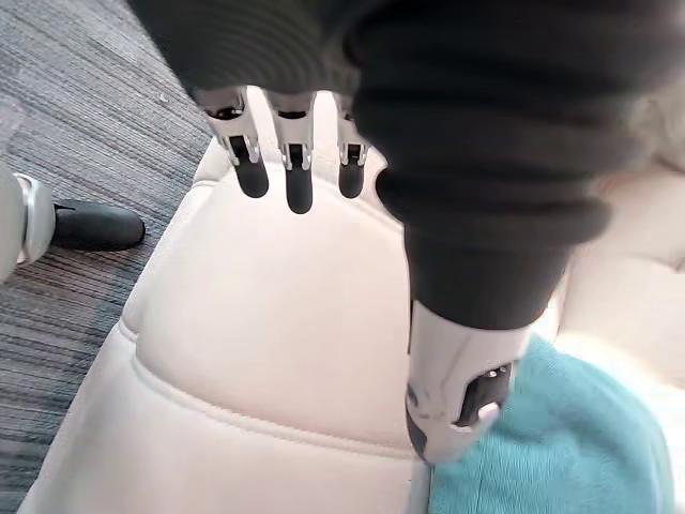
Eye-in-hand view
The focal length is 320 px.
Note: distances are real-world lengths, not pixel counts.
Prompt: How far are the point at column 174, row 102 and the point at column 274, row 79 from each other? A rough figure will do.
Response: Around 0.60 m

Prompt: How far are the point at column 126, row 57 and the point at column 279, row 275 from each other? A rough figure will do.
Response: Around 0.52 m

Prompt: How far are the point at column 143, row 17 and the point at column 34, row 195 from each other? A rough figure will do.
Response: Around 0.51 m

Prompt: What's the distance to the point at column 34, row 195 from the camera position? A rough figure will do.
Response: Around 0.42 m

Prompt: Pick the nearer of the point at column 126, row 57 and the point at column 143, row 17.
Response: The point at column 143, row 17

Prompt: Check whether the distance from the camera to the point at column 279, row 275 is below 0.4 m. Reply YES or NO.
Response: YES

Prompt: What's the distance to the point at column 594, row 418 from the camera position? A rough figure will do.
Response: Around 0.27 m

Prompt: Quick sanity check: the point at column 174, row 102 more than 0.94 m out from the camera? Reply YES or NO.
Response: NO

